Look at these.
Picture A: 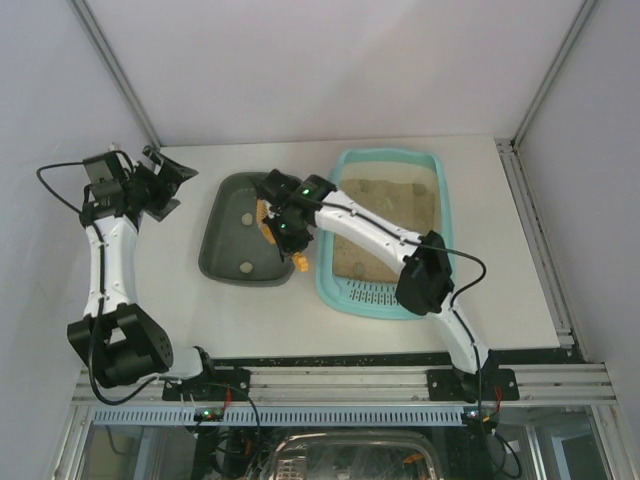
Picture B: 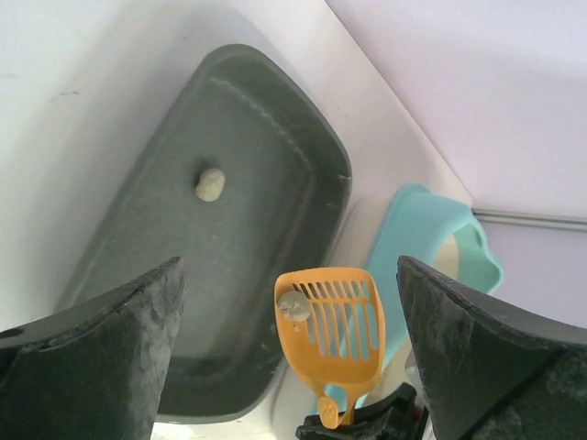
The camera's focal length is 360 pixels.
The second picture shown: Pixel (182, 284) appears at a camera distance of 14.4 centimetres.
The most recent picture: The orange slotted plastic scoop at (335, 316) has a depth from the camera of 32.1 centimetres.
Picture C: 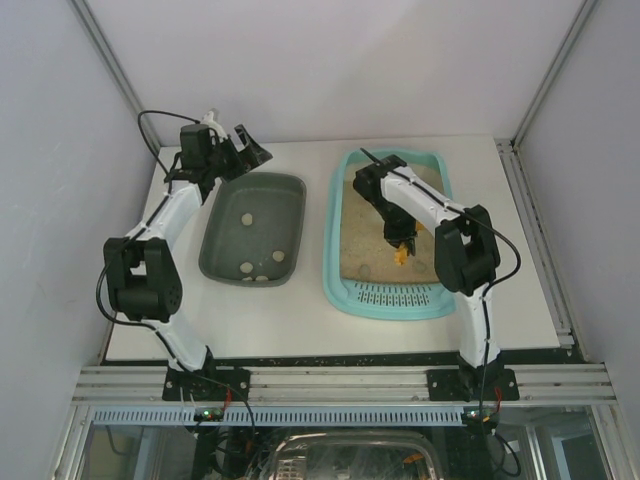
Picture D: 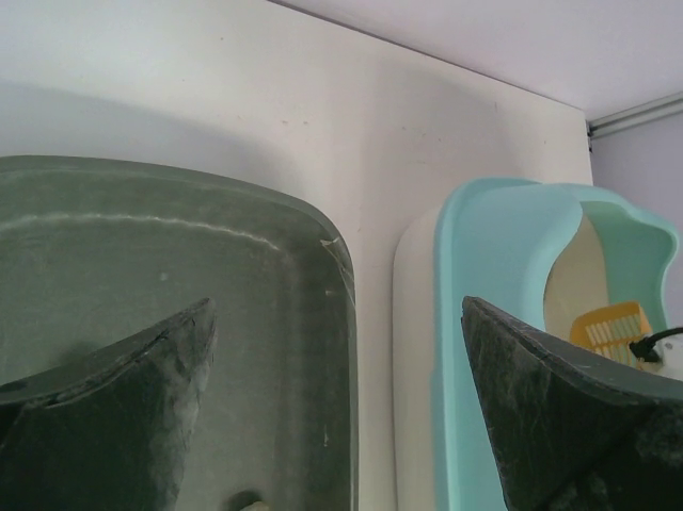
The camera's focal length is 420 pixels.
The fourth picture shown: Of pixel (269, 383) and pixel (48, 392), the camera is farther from pixel (269, 383).
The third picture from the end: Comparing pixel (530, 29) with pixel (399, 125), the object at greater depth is pixel (399, 125).
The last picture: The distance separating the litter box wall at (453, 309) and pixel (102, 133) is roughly 29.0 centimetres.
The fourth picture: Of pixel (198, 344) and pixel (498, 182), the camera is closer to pixel (198, 344).
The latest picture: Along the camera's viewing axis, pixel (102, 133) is 28.3 centimetres out.
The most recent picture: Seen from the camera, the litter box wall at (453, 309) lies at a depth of 33.8 centimetres.
